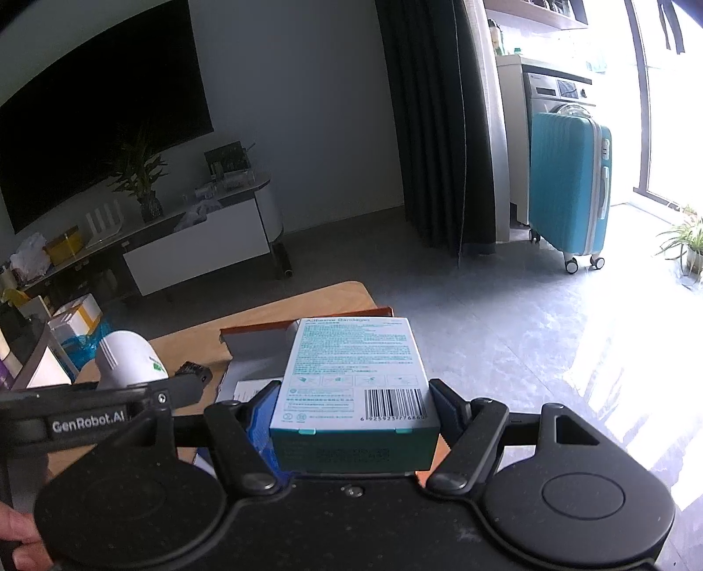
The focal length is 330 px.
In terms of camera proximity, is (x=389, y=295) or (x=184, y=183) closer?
(x=389, y=295)

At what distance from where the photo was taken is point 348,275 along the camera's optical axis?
1.314 meters

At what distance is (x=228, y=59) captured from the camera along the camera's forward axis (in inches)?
42.41

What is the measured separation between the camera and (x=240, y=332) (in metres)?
0.390

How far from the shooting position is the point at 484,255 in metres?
1.271

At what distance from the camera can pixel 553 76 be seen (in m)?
1.020

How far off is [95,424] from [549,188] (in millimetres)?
1395

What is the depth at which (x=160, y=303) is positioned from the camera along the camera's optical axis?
1416mm

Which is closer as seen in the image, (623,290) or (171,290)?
(623,290)

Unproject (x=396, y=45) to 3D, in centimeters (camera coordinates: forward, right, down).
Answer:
(105.0, 18.0, -111.8)

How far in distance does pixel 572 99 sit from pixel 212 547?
1.833 meters

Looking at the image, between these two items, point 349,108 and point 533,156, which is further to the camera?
point 349,108

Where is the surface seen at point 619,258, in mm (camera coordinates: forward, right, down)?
(1088, 1170, -228)

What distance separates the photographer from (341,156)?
1.462m

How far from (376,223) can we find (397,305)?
692 millimetres

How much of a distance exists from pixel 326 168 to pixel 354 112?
312 mm

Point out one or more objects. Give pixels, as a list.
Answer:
- teal adhesive bandage box [355,373]
- orange-rimmed box [263,324]

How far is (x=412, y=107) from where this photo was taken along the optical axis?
44.24 inches
